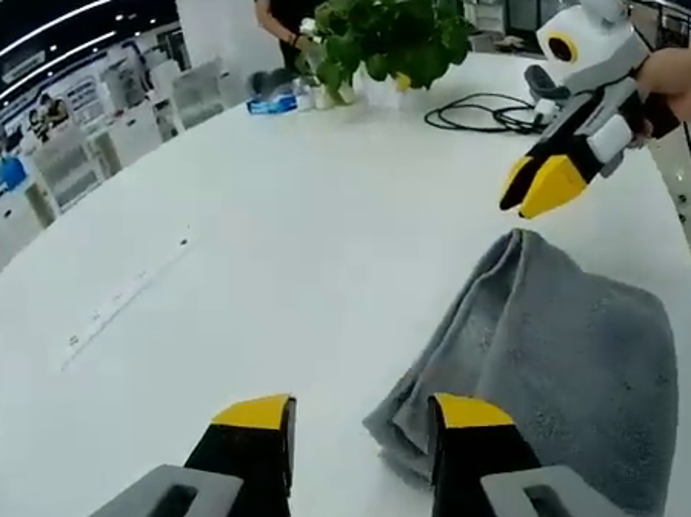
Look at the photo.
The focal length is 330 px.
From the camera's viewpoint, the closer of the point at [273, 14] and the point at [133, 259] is the point at [133, 259].
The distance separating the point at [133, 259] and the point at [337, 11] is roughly sixty-one centimetres.
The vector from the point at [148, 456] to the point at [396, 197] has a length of thirty-seven centimetres.
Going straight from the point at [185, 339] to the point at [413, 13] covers sixty-two centimetres.
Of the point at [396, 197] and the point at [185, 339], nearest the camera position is the point at [185, 339].
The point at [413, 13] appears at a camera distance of forty-seven centimetres.
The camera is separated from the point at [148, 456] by eighteen centimetres.
